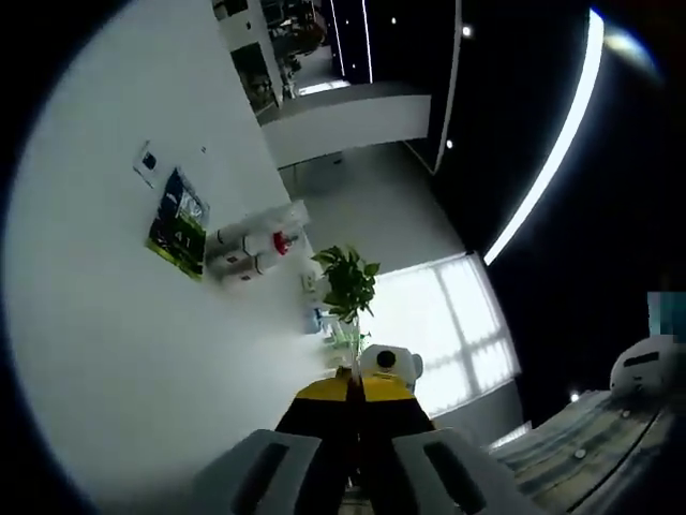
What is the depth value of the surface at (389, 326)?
I'd estimate 241.4 centimetres.

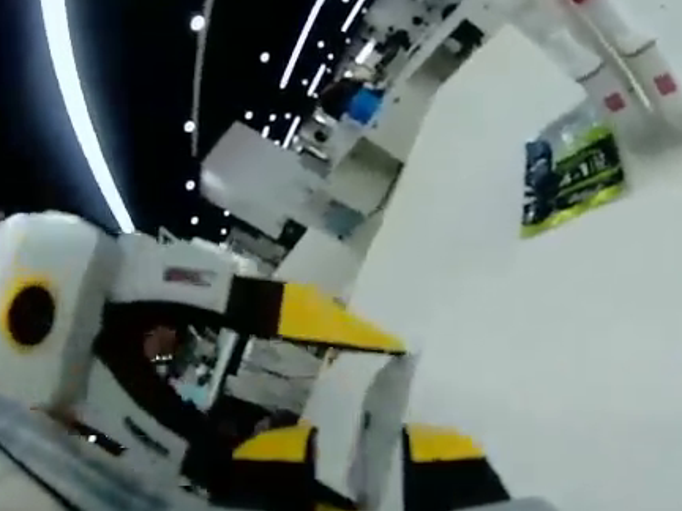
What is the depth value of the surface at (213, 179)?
I'd estimate 450.8 centimetres.

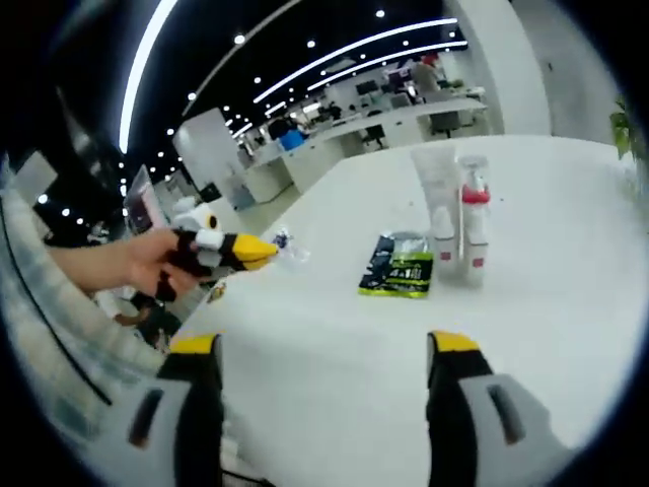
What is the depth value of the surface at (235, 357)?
I'd estimate 31.5 centimetres.

